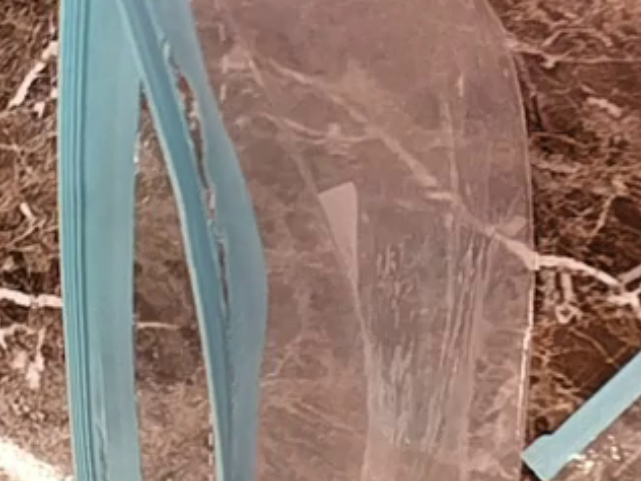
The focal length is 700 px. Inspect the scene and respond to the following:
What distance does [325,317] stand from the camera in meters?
0.27

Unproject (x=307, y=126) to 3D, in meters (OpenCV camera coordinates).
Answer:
(-0.005, -0.046, 0.283)

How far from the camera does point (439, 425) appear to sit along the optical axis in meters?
0.27

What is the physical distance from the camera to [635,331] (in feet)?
0.89

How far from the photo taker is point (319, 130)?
0.927 feet

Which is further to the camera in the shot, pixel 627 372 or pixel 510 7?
pixel 510 7

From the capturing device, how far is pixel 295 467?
0.876 feet

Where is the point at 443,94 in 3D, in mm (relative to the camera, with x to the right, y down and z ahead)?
(53, -61, 287)

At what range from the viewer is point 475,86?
287 mm

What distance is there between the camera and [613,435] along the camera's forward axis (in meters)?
0.26

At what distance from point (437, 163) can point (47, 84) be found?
0.593 ft

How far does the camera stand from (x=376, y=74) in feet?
0.95

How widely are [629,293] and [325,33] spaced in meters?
0.17

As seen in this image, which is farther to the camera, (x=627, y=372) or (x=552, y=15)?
(x=552, y=15)

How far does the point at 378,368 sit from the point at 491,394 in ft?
0.16

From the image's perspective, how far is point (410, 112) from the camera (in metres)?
0.29

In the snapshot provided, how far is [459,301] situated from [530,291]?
30 millimetres

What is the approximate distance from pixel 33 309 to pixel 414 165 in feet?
0.58

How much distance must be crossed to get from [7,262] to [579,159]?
25.6 centimetres

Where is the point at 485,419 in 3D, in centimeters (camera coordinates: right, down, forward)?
(6.8, 7.3, 27.3)
